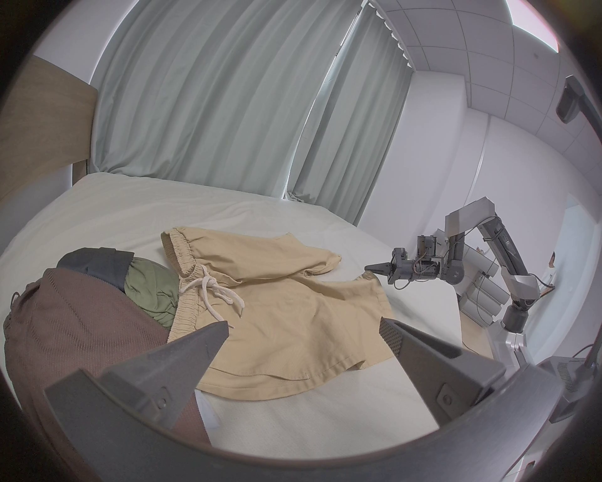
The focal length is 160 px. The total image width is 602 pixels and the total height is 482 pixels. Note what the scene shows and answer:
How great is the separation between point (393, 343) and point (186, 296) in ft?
0.83

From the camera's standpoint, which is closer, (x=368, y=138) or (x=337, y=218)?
(x=337, y=218)

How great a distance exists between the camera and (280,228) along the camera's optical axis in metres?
0.69

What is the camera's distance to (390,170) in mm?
1986

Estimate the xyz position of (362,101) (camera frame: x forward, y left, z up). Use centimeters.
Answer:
(130.8, -64.1, 145.8)

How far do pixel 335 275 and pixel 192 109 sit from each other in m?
1.17

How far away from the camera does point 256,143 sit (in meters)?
1.04

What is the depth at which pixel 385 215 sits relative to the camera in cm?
211.0

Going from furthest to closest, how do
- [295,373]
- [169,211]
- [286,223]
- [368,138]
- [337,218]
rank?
[368,138], [337,218], [286,223], [169,211], [295,373]

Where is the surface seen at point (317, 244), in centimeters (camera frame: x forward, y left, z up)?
(67.0, -7.0, -1.2)

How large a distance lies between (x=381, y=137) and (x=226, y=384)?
8.081ft

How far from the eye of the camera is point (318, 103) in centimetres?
109.7

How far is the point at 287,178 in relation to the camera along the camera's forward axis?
1363 mm

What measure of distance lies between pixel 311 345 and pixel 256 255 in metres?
0.21

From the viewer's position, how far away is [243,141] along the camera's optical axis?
98.1 centimetres

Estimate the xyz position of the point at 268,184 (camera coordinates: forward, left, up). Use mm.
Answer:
(1290, 264, 467)

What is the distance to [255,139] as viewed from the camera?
101.4 cm

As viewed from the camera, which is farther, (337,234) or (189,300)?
(337,234)

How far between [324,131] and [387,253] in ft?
3.75

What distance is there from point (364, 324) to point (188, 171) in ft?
3.95

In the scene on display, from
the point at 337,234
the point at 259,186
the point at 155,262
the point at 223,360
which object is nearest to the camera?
the point at 223,360

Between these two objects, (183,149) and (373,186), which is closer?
(183,149)

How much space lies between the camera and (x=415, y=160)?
1.76m
